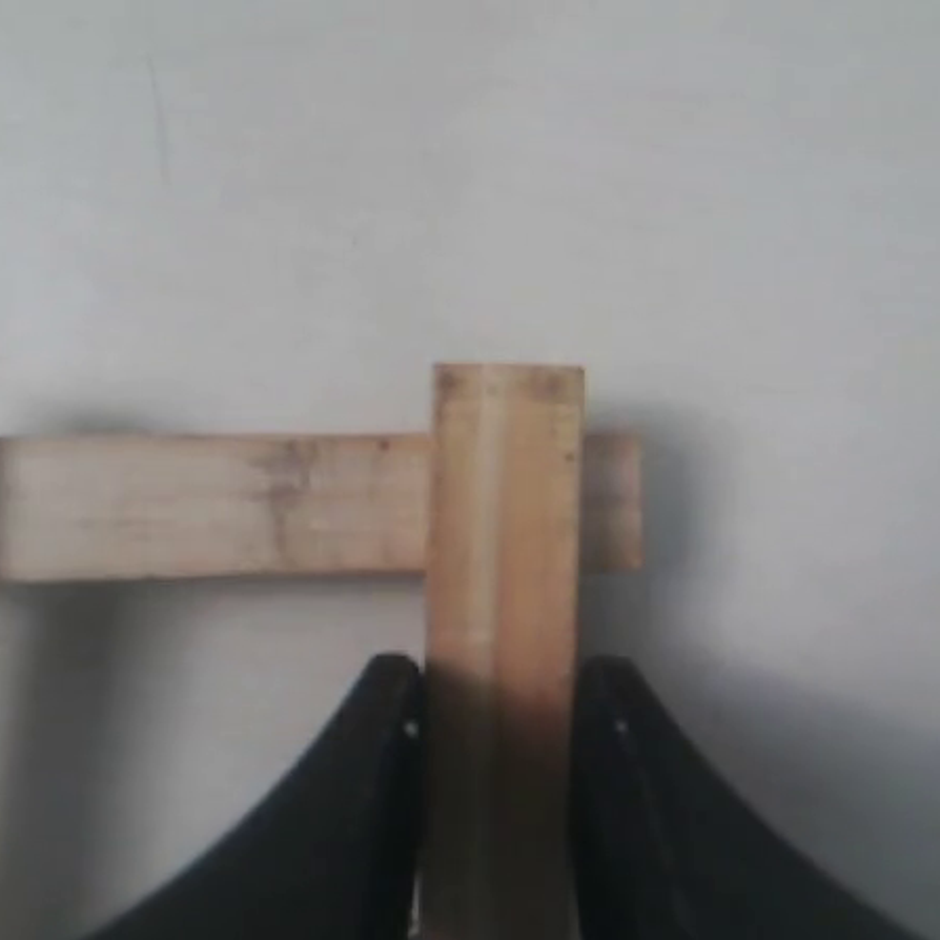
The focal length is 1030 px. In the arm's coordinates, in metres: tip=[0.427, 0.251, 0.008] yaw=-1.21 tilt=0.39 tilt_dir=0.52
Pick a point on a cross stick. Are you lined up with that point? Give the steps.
Cross stick: pixel (198, 507)
Going straight down, the gripper lands at: (512, 696)
Offset right in the picture ≈ -0.034 m
Offset up in the picture ≈ 0.026 m
Picture right, in the arm's axes = (cos(yaw), sin(yaw)) = (cos(-1.21), sin(-1.21)) = (0.353, -0.936)
Picture up, in the arm's axes = (-sin(yaw), cos(yaw)) = (0.936, 0.353)
Move = offset right * picture right + offset up * picture up = -0.034 * (0.353, -0.936) + 0.026 * (0.936, 0.353) = (0.012, 0.041) m
Target = tip + move = (0.427, 0.251) + (0.012, 0.041) = (0.439, 0.292) m
Length of the move = sqrt(0.012^2 + 0.041^2) = 0.043 m
Lined up (within 0.02 m)? 0.043 >= 0.02, so no
